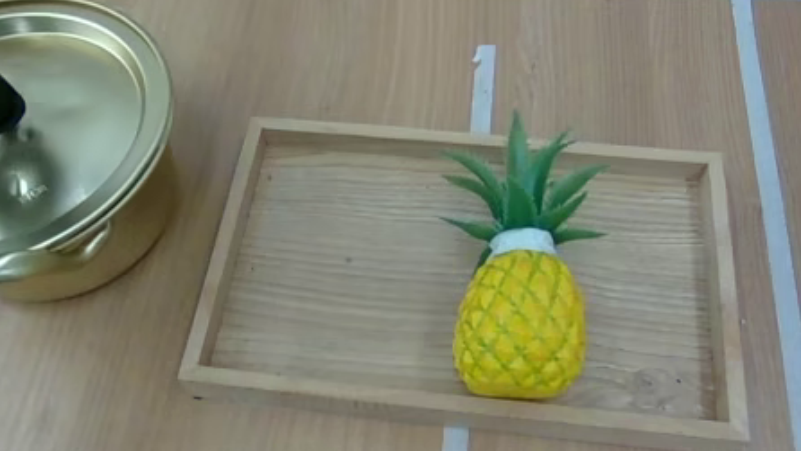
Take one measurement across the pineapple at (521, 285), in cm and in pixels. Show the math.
True size ≈ 12.5 cm
Edge pixels: (518, 398), (526, 134)
Size in pixels = sqrt((526 - 518)^2 + (398 - 134)^2) = 264 px
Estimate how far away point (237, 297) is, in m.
0.36
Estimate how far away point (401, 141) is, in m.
0.39
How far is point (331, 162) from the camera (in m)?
0.40
